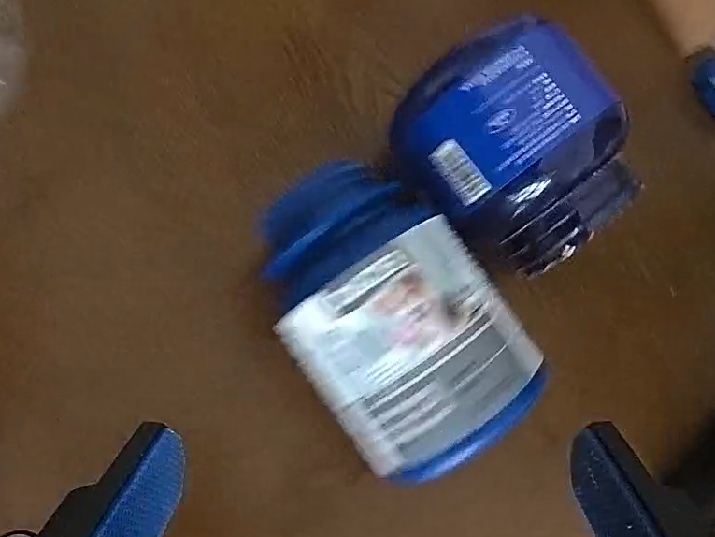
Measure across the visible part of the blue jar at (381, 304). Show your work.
Real span ≈ 9.7 cm
Edges: (297, 184), (483, 449)
Span in pixels = √((483 − 297)² + (449 − 184)²) = 324 px
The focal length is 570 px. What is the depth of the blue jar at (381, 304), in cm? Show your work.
Distance = focal length × real span ÷ span in pixels = 570 × 9.7 ÷ 324 = 17.1 cm
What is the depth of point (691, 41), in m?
0.358
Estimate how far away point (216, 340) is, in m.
0.194
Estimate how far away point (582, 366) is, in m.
0.242
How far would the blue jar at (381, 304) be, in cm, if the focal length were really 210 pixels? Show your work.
Distance = focal length × real span ÷ span in pixels = 210 × 9.7 ÷ 324 = 6.3 cm
